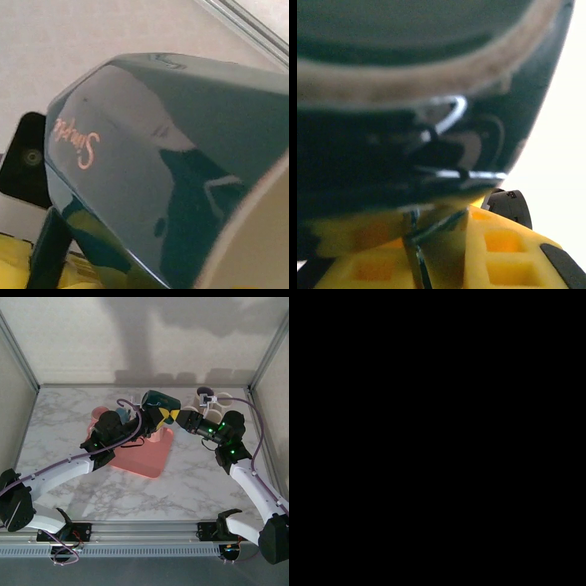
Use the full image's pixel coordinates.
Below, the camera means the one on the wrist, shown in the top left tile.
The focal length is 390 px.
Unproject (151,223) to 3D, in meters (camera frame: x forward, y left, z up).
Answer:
(0.076, -0.001, -0.016)

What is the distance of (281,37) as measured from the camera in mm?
845

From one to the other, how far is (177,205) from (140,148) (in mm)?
20

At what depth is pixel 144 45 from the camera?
0.811 m

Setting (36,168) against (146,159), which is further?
(36,168)

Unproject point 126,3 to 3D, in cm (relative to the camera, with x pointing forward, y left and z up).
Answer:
(80.4, 3.7, 28.6)

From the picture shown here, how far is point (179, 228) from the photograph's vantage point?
7.0 centimetres

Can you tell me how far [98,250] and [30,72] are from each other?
705 mm

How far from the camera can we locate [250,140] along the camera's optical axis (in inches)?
2.70

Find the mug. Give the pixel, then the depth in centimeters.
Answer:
(172, 169), 7.7 centimeters

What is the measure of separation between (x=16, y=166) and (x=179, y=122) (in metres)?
0.117

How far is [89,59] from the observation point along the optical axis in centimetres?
78.1

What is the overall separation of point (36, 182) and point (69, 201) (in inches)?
2.95

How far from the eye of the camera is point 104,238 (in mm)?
92

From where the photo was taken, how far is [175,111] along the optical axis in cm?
8.7

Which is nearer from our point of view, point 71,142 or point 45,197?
point 71,142

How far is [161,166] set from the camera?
80 mm

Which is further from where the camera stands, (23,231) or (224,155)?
(23,231)
